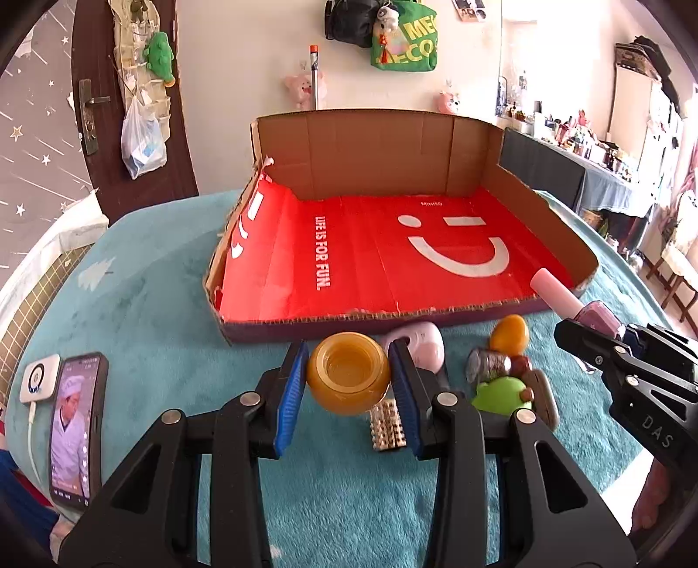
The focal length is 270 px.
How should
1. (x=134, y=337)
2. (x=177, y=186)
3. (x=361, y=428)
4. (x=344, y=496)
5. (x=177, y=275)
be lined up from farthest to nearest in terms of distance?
(x=177, y=186), (x=177, y=275), (x=134, y=337), (x=361, y=428), (x=344, y=496)

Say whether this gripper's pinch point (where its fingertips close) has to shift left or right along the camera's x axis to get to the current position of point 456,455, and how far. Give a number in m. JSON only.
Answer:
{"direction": "right", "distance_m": 0.026}

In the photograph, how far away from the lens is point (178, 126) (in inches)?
39.94

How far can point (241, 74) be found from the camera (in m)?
0.97

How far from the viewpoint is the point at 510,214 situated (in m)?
0.33

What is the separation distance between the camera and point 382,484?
5.12 inches

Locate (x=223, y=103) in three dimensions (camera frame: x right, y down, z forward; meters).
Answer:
(-0.626, -0.892, 1.051)

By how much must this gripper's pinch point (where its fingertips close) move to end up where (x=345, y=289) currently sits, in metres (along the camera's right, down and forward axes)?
(-0.001, -0.025, 0.123)

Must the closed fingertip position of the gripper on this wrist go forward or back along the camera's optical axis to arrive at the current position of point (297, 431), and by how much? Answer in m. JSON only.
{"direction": "forward", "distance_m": 0.027}

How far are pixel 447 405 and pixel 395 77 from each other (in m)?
1.47

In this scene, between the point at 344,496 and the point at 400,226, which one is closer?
the point at 344,496

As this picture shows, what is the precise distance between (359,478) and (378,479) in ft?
0.04

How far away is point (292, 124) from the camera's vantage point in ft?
1.05

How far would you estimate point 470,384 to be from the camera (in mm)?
177

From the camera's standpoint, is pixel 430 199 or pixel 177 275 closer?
pixel 177 275

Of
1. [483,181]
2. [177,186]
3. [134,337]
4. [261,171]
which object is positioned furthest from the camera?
[177,186]

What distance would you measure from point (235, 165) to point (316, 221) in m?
1.23

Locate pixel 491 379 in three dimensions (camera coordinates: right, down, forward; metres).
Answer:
(0.105, 0.073, 0.165)

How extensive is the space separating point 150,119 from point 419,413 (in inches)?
43.12

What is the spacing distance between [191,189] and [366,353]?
1521 millimetres

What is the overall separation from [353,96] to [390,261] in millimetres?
1229

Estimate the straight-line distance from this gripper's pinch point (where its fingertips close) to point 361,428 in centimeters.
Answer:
7.2

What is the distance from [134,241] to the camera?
33.7 cm

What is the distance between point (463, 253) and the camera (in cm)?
29.9

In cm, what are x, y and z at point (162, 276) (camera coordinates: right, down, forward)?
(-22.4, -0.3, 27.3)

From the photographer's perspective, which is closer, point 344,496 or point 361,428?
point 344,496

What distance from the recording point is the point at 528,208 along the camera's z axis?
292 millimetres
